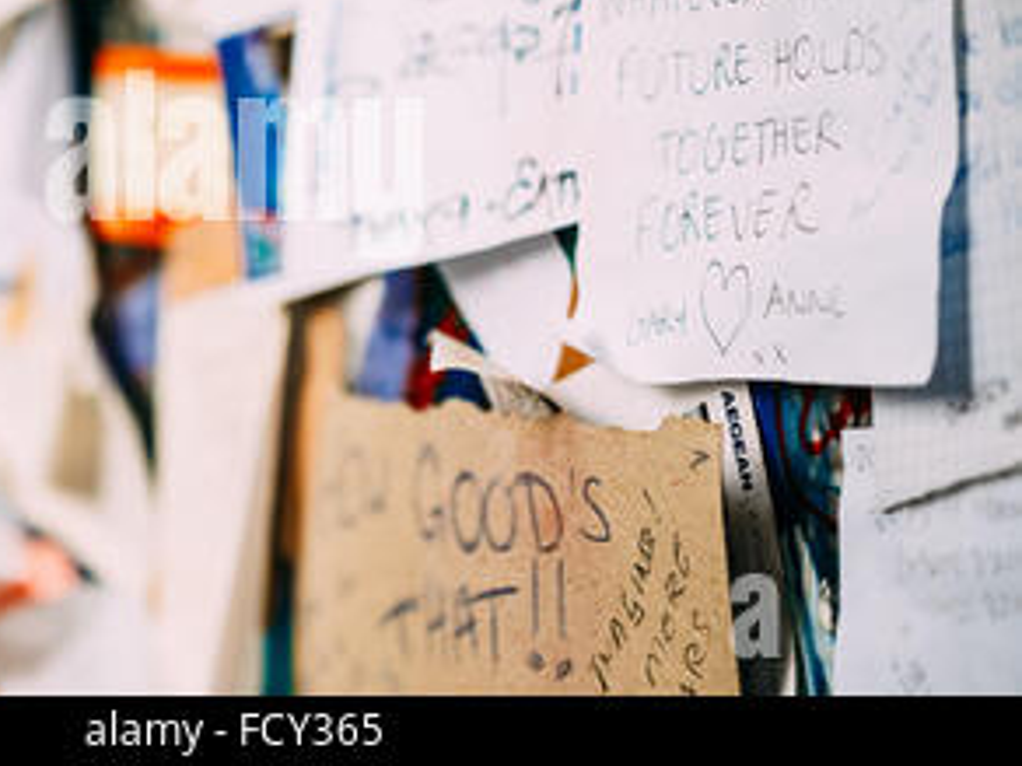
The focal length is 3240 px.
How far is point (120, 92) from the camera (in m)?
1.056
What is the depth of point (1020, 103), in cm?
73.4
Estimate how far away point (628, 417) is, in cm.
83.5
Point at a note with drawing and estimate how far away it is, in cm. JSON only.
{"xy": [768, 148], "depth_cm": 79.0}
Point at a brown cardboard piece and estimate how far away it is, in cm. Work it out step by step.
Position in the image: (512, 557)
Endpoints: (302, 547), (726, 571)
Apparent span = √((726 − 302)² + (571 − 547)²) = 425 px
True span ≈ 11.4 cm
Depth = focal length × true span ÷ apparent span = 3240 × 11.4 ÷ 425 = 86.9 cm
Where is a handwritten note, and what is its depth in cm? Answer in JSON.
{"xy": [449, 57], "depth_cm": 90.5}
